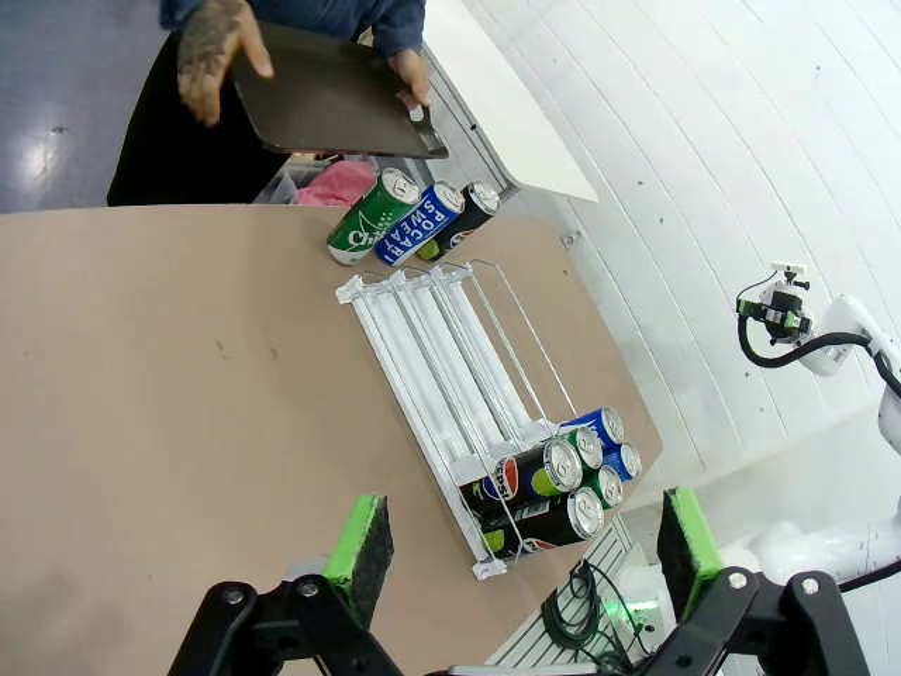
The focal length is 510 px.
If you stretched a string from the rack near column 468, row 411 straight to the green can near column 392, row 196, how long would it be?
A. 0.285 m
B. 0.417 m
A
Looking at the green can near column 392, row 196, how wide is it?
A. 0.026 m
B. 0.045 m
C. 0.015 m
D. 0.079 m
B
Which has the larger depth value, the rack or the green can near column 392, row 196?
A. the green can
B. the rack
B
